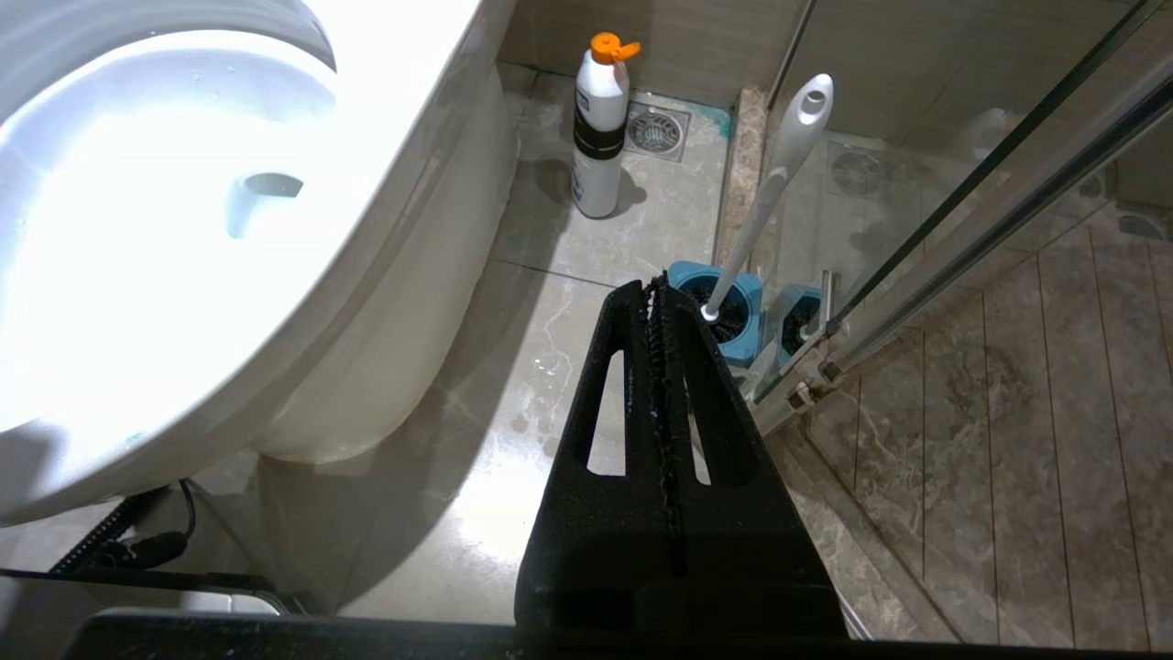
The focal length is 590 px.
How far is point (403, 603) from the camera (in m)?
0.653
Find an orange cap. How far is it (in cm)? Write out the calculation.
Position in the image: (608, 53)
Endpoints: (591, 48), (640, 48)
Size in the image = 640 - 591 = 49 px
True size: about 5.6 cm
Distance from the camera = focal length * true size / size in the image = 590 * 5.6 / 49 = 67.4 cm
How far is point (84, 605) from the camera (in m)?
0.424
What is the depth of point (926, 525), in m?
0.666
